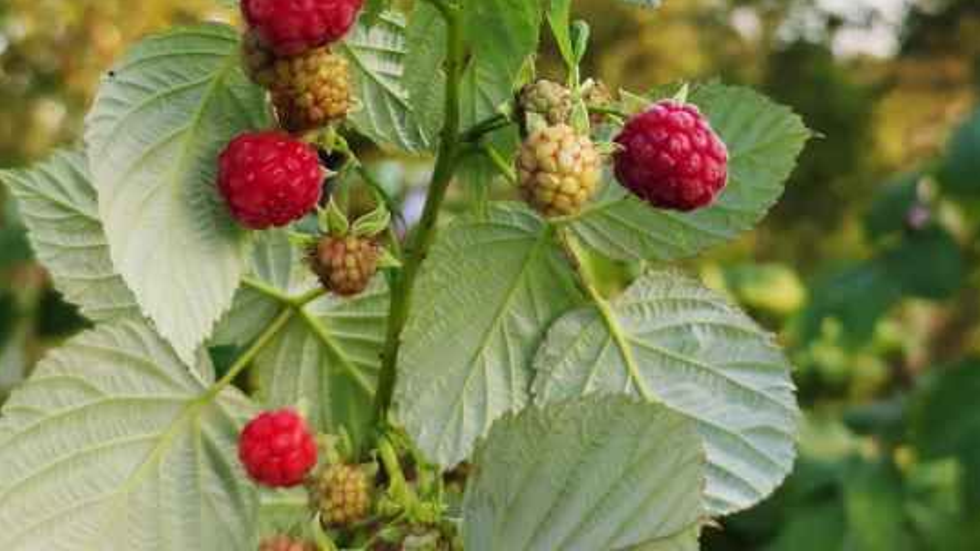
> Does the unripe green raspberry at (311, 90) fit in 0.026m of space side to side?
yes
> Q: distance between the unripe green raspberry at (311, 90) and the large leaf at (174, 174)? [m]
0.029m
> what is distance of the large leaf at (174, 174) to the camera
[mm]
333mm
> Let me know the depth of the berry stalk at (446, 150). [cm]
34.3cm
